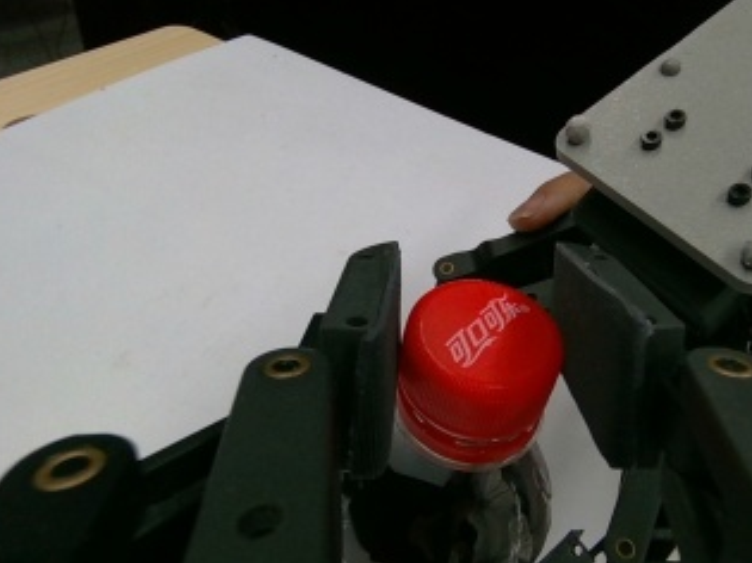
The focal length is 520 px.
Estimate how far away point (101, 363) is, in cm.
27.9
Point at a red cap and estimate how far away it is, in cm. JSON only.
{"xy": [481, 356], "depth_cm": 9.3}
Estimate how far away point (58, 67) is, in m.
0.480
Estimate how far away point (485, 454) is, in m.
0.097
